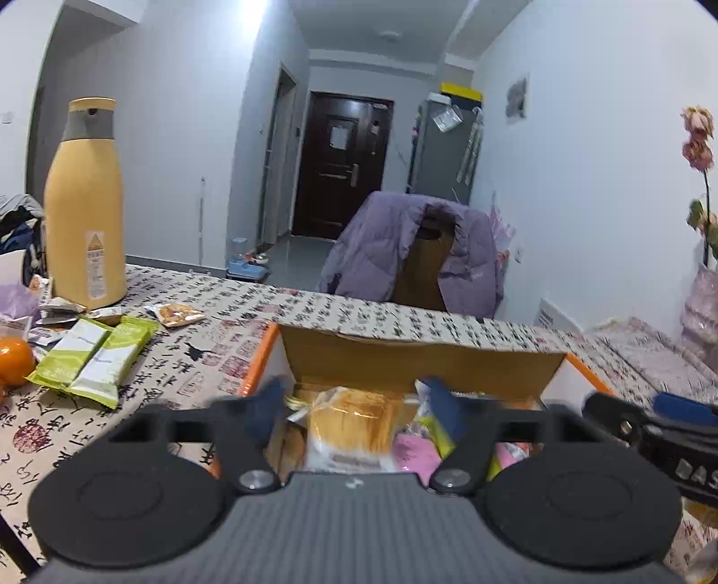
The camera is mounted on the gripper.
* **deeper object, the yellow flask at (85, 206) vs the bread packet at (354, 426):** the yellow flask
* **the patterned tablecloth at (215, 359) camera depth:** 34.9 cm
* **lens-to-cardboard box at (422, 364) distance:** 32.3 cm
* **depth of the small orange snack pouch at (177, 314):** 40.6 cm
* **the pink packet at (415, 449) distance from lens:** 21.3 cm
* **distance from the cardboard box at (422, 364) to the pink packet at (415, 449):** 11.9 cm
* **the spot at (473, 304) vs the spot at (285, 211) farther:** the spot at (285, 211)
